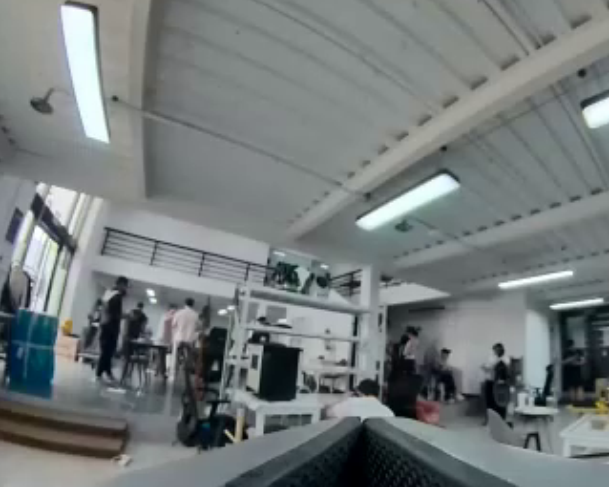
the spot at pixel <273, 199> depth: 3.28m
measured depth of the spot at pixel <554, 121>: 1.54m
the spot at pixel <501, 268> depth from viewpoint: 4.22m
distance from camera to the spot at pixel <281, 281>: 3.48m
camera range to the spot at pixel <581, 392>: 3.96m
the spot at pixel <155, 300> camera range: 5.16m
3D distance between the spot at pixel <273, 199> and the spot at pixel <485, 275>: 4.07m
